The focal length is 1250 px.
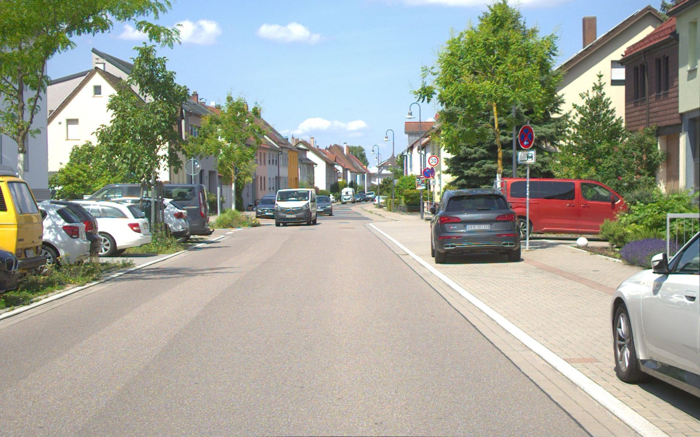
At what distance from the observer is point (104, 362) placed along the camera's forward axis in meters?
11.5

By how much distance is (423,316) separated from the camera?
1589cm

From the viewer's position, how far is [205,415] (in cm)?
867

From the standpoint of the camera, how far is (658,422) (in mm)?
8422

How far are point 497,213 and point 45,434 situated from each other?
1945 cm

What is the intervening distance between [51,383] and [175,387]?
3.53 feet

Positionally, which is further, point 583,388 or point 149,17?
point 149,17

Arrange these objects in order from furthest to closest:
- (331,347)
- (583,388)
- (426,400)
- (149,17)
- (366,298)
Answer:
(149,17) → (366,298) → (331,347) → (583,388) → (426,400)

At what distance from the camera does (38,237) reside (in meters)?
19.9

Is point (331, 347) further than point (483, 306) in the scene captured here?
No

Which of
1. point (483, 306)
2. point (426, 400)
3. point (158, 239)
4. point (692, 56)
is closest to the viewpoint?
point (426, 400)

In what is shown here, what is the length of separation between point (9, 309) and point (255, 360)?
672cm

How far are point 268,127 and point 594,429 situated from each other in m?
57.6

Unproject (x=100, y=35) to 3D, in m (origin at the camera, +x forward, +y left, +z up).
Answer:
(23.48, 4.64, 3.34)

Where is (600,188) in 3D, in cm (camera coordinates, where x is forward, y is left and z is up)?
(3737, -756, 77)

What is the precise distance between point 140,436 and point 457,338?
6.11m

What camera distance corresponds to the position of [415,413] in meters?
8.87

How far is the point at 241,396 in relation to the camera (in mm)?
9681

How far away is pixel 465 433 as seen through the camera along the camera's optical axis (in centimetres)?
808

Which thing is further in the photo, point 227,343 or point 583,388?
point 227,343

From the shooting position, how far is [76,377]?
10687 millimetres

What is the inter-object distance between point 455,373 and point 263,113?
56219 mm

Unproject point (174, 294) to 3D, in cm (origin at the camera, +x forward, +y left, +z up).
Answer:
(1959, 271, -125)
